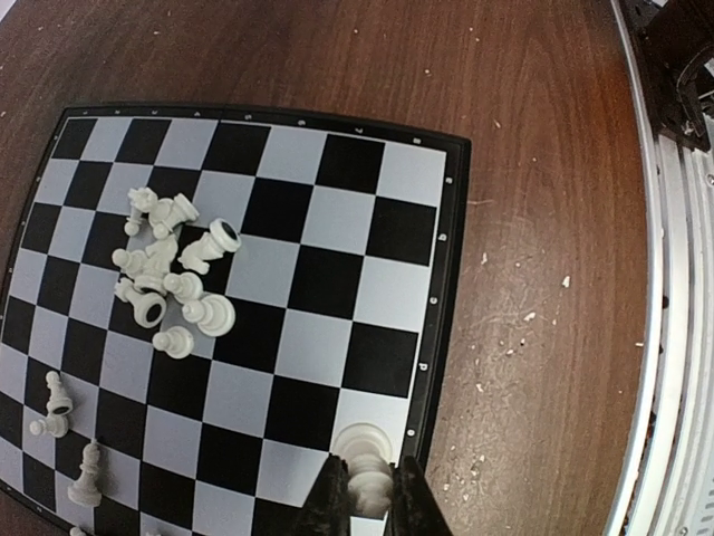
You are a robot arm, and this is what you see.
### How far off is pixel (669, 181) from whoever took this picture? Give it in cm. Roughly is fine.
22 centimetres.

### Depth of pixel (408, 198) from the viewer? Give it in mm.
Its depth is about 185 millimetres.

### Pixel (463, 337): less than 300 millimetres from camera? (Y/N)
Y

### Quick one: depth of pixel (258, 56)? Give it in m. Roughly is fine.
Depth: 0.22 metres.

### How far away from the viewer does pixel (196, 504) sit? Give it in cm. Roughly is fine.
It's 15 centimetres away.

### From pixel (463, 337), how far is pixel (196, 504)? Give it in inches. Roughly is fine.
Straight line: 6 inches.

